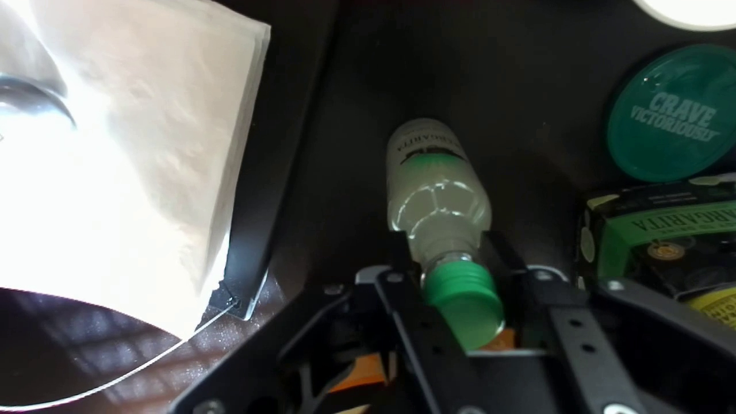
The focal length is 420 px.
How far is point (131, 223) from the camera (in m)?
0.213
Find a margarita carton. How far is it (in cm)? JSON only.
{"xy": [667, 230], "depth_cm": 23.7}
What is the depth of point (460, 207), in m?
0.177
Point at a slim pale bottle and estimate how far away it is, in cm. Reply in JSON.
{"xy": [437, 184], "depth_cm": 18.4}
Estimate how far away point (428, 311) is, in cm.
10.2
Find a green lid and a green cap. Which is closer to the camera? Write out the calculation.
Green lid: pixel (673, 112), depth ≈ 26.3 cm
Green cap: pixel (463, 287), depth ≈ 13.3 cm
Depths: 13.3 < 26.3
Closer to the camera: green cap
